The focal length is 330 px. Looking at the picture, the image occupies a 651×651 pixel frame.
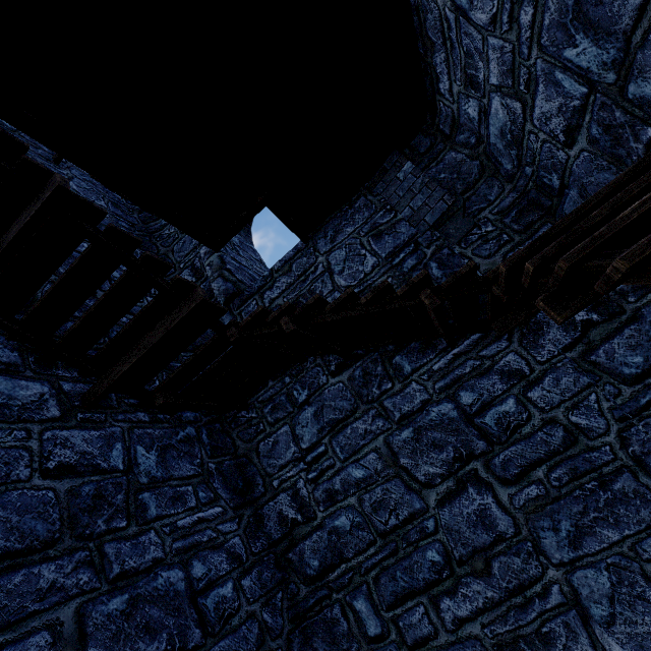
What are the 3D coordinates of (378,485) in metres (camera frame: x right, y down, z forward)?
(0.72, 2.15, 4.37)

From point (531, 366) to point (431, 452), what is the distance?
162cm

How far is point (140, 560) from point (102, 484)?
0.89 meters

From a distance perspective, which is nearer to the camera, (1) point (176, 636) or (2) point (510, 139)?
(1) point (176, 636)

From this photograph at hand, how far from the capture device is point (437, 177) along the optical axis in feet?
17.0

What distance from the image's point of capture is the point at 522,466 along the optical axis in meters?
3.75

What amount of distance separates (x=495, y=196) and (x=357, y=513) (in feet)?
15.8

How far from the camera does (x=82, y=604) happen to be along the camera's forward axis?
2.79 m

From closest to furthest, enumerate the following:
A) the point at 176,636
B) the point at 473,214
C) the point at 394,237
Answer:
the point at 176,636
the point at 473,214
the point at 394,237

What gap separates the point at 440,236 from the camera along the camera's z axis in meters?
4.89

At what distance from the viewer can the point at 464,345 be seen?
4.36 metres

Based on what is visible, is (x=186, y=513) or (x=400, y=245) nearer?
(x=186, y=513)

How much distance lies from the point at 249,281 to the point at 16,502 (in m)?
4.85

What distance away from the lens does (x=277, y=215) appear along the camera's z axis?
203 inches

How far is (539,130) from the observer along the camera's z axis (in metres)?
3.56

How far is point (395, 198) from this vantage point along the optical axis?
537 centimetres

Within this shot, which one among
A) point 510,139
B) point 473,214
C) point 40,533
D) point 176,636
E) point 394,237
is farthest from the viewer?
point 394,237

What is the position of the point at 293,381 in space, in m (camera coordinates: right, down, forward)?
(-0.53, 0.93, 5.36)

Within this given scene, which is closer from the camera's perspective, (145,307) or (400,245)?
(145,307)

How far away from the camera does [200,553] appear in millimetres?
3912

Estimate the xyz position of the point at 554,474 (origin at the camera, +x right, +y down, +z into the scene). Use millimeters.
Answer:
(2542, 1652, 3607)

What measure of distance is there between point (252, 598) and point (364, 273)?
4.70 meters

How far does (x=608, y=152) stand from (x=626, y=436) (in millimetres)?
2866
